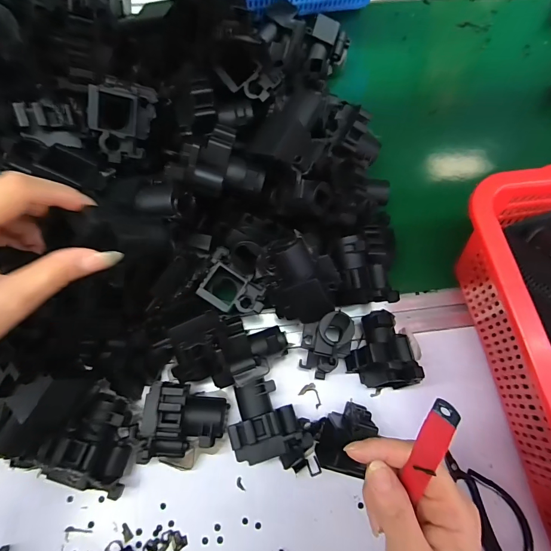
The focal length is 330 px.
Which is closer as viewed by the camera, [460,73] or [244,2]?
[244,2]

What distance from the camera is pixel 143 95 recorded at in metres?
0.29

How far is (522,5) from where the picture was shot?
56.0 centimetres

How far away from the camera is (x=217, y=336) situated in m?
0.28

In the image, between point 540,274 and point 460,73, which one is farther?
point 460,73

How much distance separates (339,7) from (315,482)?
635 mm

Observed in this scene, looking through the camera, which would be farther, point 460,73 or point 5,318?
point 460,73

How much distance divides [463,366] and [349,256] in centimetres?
15.8

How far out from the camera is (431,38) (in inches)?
21.44

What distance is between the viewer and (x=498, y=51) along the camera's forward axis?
20.49 inches

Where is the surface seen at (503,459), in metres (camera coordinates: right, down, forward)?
(0.210, 0.170, 0.306)

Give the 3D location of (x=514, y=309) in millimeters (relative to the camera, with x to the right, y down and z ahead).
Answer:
(173, 24, 240)

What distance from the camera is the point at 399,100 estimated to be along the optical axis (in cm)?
58.9

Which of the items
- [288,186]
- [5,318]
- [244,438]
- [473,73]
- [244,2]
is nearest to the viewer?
[5,318]

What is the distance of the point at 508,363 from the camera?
0.29 metres

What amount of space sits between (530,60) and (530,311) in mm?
483

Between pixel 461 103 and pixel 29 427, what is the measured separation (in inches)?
27.79

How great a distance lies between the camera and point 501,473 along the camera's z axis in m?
0.30

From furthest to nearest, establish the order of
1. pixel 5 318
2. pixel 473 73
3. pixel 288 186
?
pixel 473 73, pixel 288 186, pixel 5 318

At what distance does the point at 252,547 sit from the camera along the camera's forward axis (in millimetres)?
284

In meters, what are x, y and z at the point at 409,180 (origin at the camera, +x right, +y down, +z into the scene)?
(0.251, -0.178, 0.622)

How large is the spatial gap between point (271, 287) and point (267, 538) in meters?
0.22

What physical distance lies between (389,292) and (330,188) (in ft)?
0.37
